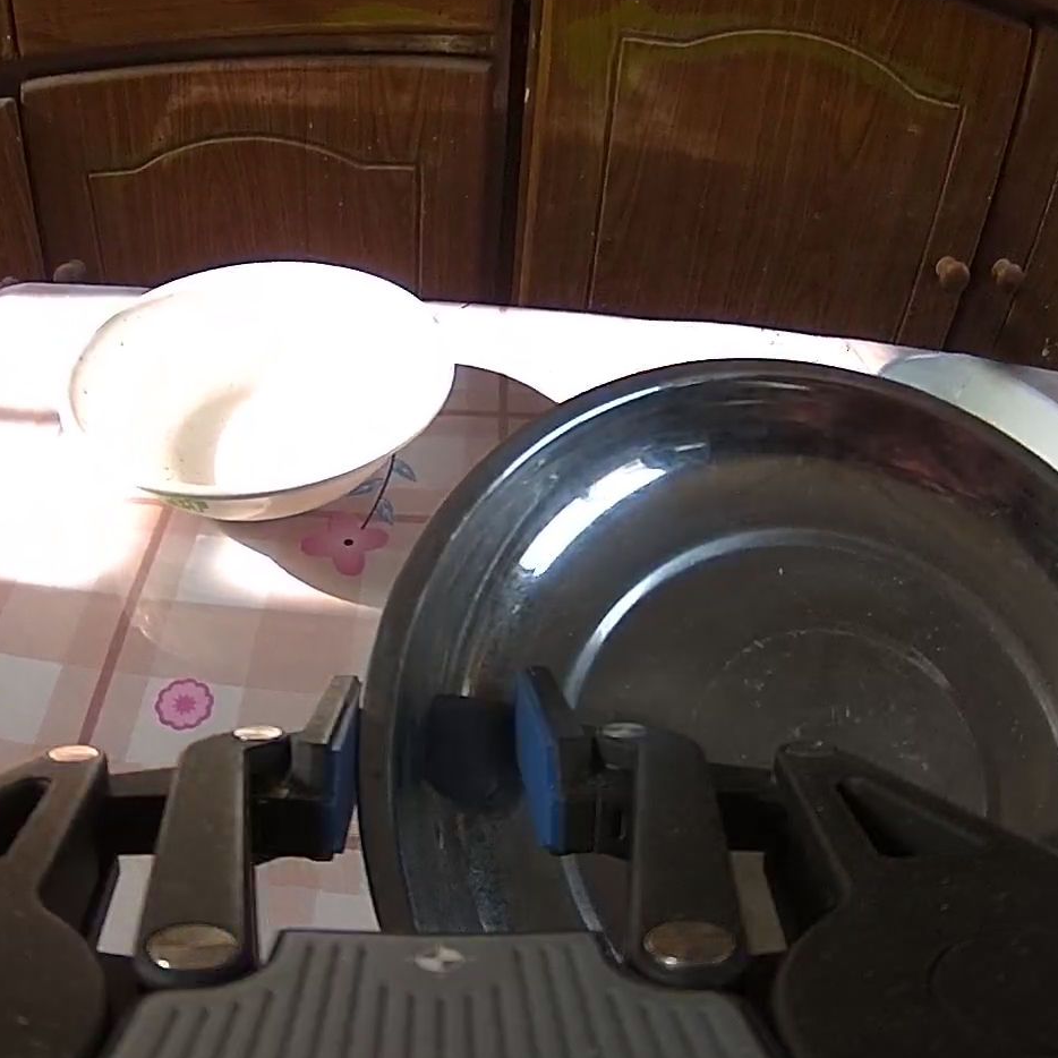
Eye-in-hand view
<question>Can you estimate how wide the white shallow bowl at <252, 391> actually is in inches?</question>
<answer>Side to side, the width of the white shallow bowl at <252, 391> is about 5.8 inches.</answer>
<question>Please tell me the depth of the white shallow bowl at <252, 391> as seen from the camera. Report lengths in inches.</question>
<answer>The depth of the white shallow bowl at <252, 391> is 14.0 inches.</answer>
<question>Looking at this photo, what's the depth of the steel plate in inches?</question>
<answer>Relative to the camera, the steel plate sits at a depth of 7.6 inches.</answer>
